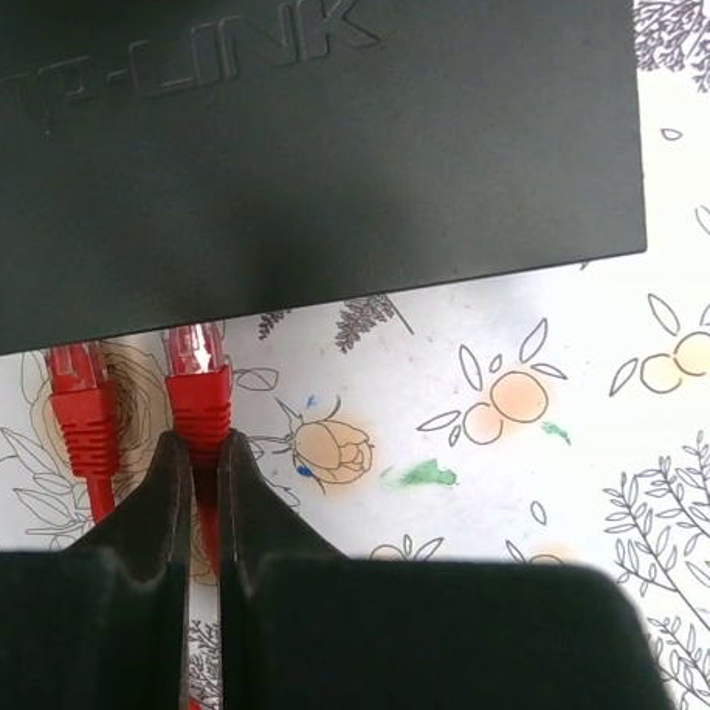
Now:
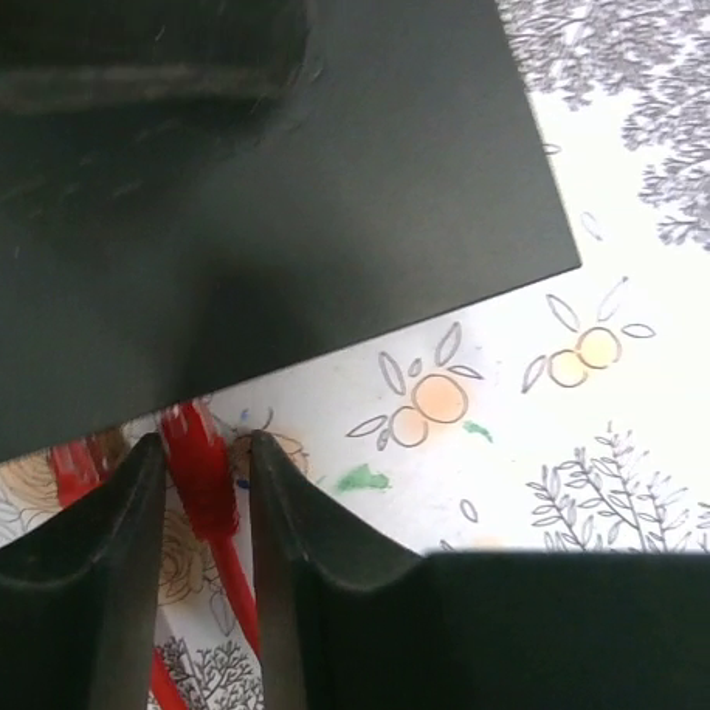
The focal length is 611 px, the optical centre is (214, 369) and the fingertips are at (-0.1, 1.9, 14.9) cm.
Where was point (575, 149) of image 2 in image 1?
[696, 138]
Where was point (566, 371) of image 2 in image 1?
[659, 376]
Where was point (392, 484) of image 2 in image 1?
[460, 481]
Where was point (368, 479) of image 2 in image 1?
[435, 475]
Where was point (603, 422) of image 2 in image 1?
[693, 431]
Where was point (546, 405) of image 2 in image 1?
[633, 410]
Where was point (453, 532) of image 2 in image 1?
[520, 533]
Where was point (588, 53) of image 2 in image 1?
out of view
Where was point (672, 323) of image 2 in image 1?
out of view
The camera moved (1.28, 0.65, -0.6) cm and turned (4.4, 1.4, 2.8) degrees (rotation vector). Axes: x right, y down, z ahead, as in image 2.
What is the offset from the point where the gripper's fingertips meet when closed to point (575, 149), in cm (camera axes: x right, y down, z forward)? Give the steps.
Same point in image 1: (696, 138)
Lens distortion: small
Corrected for the turn = (696, 138) rotated by (-4.4, -1.4, -2.8) degrees = (650, 172)
Shift in x = 650 − 575 = 75 px
Pixels from centre = 650 − 214 = 436 px
Depth = (focal length × move right − pixels from centre × move ahead) / shift = (611 × 1.28 − 436 × (-0.6)) / 75 = (782.08 − (-261.6)) / 75 = 1043.68 / 75 = 13.9 cm
Right of the camera = (x − centre x) × depth / focal length = (575 − 214) × 13.9 / 611 = 8.2 cm
Down from the camera = (y − centre y) × depth / focal length = (149 − 369) × 13.9 / 611 = -5.0 cm
Offset = (right, down, depth) − fingertips = (8.2, -5.0, 13.9) − (-0.1, 1.9, 14.9) = (8.3, -6.9, -1.0) cm
Between the fingers? no
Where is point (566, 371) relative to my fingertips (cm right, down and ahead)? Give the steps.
Same point in image 1: (659, 376)
Lens distortion: small
Corrected for the turn = (659, 376) rotated by (-4.4, -1.4, -2.8) degrees = (639, 401)
Shift in x = 639 − 566 = 73 px
Pixels from centre = 639 − 214 = 425 px
Depth = (focal length × move right − pixels from centre × move ahead) / shift = (611 × 1.28 − 425 × (-0.6)) / 73 = (782.08 − (-255)) / 73 = 1037.08 / 73 = 14.2 cm
Right of the camera = (x − centre x) × depth / focal length = (566 − 214) × 14.2 / 611 = 8.2 cm
Down from the camera = (y − centre y) × depth / focal length = (371 − 369) × 14.2 / 611 = 0.0 cm
Offset = (right, down, depth) − fingertips = (8.2, 0.0, 14.2) − (-0.1, 1.9, 14.9) = (8.3, -1.9, -0.7) cm
Between the fingers? no
